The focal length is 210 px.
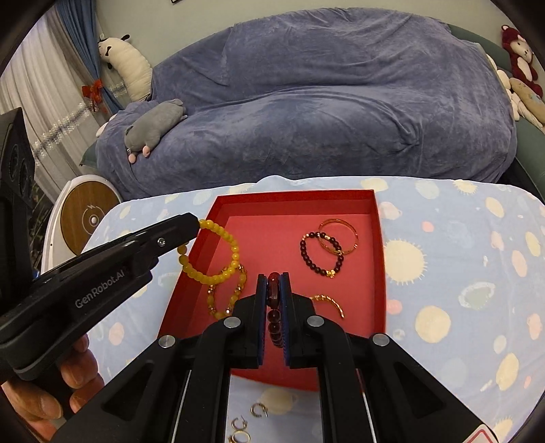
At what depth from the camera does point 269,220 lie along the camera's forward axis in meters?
0.335

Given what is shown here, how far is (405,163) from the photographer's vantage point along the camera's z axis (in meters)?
0.664

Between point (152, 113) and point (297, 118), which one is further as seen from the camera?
point (152, 113)

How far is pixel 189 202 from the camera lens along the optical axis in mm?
432

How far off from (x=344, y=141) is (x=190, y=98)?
1063 millimetres

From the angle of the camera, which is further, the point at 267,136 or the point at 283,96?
the point at 283,96

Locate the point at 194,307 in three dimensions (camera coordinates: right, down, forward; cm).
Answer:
(-11.1, 11.0, 26.8)

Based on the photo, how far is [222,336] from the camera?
6.6 cm

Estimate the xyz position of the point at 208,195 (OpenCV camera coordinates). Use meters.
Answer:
(-0.138, -0.073, 0.431)

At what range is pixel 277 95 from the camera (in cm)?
85.9

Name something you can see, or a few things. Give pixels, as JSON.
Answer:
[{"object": "yellow bead bracelet", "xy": [221, 256]}, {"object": "gold bangle", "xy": [339, 235]}, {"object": "dark red bead bracelet", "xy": [273, 317]}, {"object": "red box", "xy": [375, 239]}, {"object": "amber bracelet", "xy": [227, 293]}]

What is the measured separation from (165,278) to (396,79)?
46.22 inches

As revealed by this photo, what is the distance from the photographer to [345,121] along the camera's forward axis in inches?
25.11

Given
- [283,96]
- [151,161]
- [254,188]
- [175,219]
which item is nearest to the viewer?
[175,219]

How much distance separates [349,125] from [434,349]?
69.6cm

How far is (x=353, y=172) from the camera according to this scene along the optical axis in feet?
2.515

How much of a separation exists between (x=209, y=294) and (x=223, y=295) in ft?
0.067

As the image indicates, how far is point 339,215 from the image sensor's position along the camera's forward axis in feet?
0.997
